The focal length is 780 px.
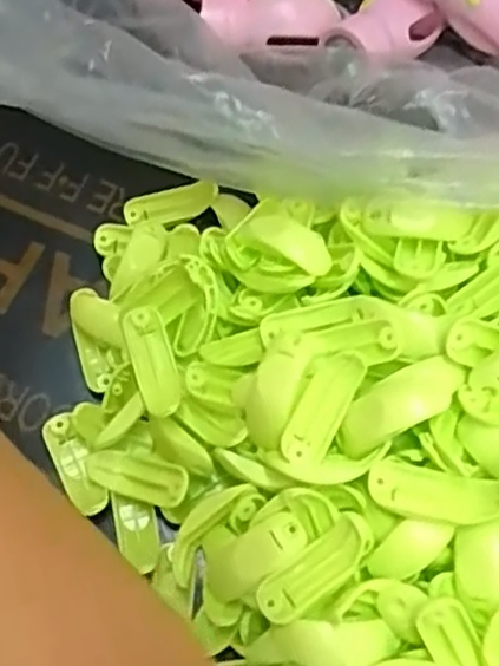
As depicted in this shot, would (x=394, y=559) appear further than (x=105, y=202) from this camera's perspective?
No

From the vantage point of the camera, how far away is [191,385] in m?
0.282

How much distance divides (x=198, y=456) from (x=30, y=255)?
0.120 meters

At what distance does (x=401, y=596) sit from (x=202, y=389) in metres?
0.094

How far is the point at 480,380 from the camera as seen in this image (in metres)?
0.260

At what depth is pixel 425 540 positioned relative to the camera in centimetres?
26.2

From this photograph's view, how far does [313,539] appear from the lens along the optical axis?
0.879 ft

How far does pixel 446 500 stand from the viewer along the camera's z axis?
0.852 ft

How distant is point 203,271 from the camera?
29.3 centimetres

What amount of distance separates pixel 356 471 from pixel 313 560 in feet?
0.108

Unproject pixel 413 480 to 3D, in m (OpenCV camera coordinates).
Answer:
(0.053, 0.047, 0.261)

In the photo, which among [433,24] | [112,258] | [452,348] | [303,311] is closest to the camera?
[452,348]

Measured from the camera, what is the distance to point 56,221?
1.116ft

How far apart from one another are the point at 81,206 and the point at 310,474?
0.163 metres

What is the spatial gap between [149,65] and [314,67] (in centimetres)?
11.2

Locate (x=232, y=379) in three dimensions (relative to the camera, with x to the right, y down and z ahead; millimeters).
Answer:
(-6, 17, 288)

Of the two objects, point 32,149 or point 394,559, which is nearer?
point 394,559

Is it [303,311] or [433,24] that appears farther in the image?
[433,24]

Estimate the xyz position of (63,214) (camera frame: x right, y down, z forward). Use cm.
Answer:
(-8.4, -5.3, 34.3)

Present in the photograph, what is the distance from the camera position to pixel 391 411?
0.854ft

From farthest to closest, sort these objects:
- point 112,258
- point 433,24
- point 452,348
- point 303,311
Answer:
point 433,24 → point 112,258 → point 303,311 → point 452,348

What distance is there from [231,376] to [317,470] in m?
0.048

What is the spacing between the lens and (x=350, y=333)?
27.3 cm
